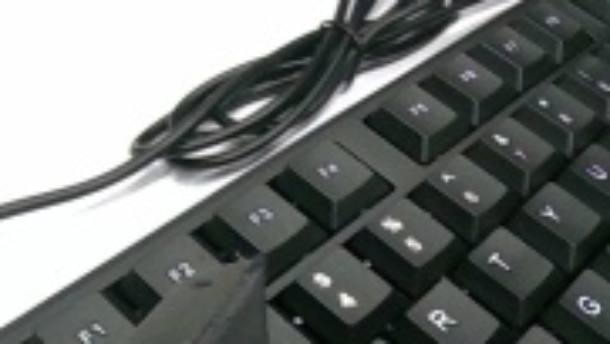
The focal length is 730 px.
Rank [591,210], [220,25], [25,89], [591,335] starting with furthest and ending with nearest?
[220,25] > [25,89] > [591,210] > [591,335]

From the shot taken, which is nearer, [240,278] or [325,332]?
[240,278]

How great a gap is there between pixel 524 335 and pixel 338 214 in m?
0.04

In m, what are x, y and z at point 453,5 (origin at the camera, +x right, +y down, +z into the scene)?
(0.046, -0.050, 0.224)

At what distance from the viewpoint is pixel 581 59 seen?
0.630 ft

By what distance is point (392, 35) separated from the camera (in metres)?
0.21

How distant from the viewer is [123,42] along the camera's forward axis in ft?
0.71

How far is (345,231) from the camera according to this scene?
14.7 centimetres

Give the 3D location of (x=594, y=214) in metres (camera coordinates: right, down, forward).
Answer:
(0.062, 0.009, 0.150)

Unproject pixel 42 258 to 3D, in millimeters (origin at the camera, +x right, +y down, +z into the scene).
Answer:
(-54, 19, 165)

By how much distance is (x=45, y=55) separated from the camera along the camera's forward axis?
21.2 centimetres

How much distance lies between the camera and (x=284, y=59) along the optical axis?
7.96 inches

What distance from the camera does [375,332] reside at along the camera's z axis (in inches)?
5.20

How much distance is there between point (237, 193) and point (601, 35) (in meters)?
0.12

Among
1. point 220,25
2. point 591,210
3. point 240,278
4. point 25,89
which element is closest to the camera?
point 240,278

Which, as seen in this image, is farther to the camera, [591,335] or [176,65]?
[176,65]

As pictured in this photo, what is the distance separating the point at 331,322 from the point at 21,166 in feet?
0.30

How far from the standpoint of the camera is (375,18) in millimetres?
228

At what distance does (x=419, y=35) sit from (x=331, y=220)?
0.09 meters

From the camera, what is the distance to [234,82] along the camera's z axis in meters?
0.19

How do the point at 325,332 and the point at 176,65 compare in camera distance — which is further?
the point at 176,65

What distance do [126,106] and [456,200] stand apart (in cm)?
9.3

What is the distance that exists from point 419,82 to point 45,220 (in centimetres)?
9.1
